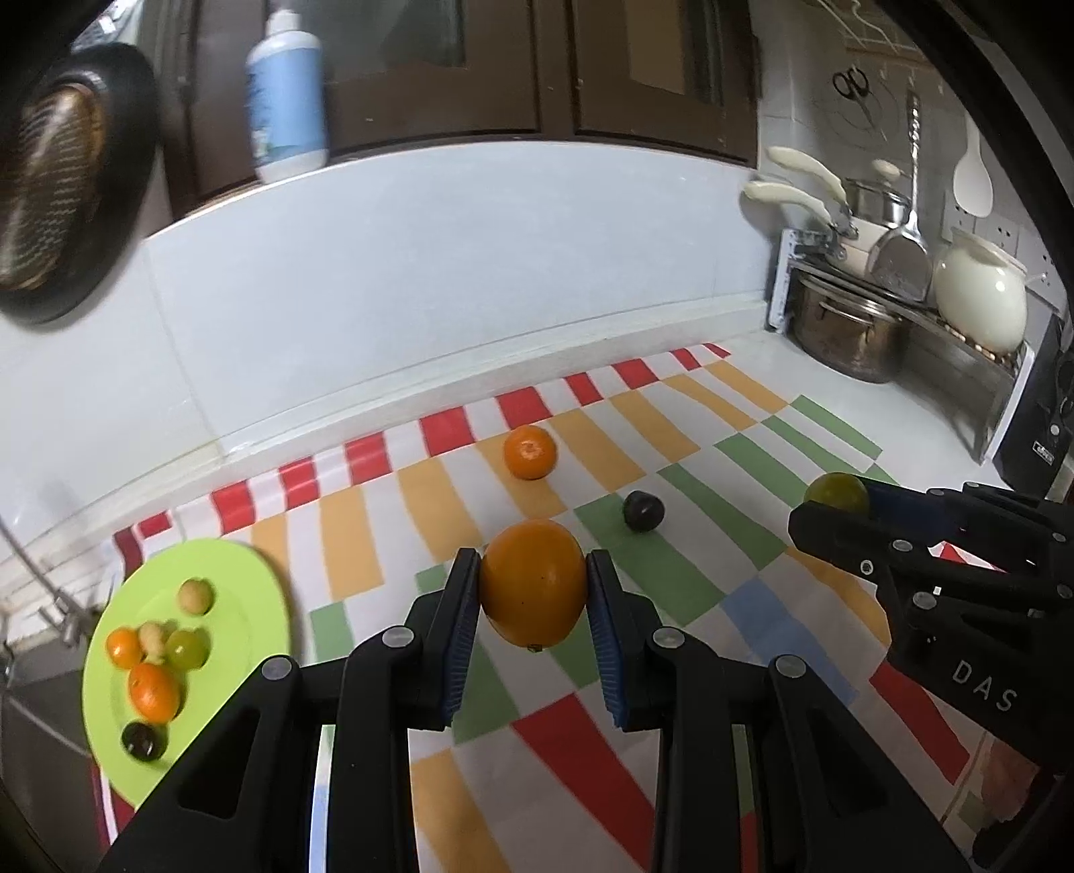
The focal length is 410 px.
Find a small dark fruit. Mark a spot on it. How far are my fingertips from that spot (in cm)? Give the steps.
Where the fingertips would meet: at (531, 564), depth ≈ 13.1 cm
Small dark fruit: at (643, 511), depth ≈ 25.7 cm
Ahead = object depth − fingertip depth = 25.7 − 13.1 = 12.6 cm
Right of the fingertips ≈ 7.2 cm
Down from the fingertips ≈ 0.0 cm
Distance = √(ahead² + right² + down²) = √(12.6² + 7.2² + 0.0²) = 14.5 cm
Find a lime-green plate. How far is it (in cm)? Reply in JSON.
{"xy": [235, 569], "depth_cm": 23.0}
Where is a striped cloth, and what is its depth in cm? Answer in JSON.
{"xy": [670, 470], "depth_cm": 31.6}
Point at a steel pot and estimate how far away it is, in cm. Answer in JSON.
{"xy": [846, 329], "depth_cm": 41.0}
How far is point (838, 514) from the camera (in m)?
0.111
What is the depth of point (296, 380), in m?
0.299
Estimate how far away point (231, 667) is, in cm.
18.3
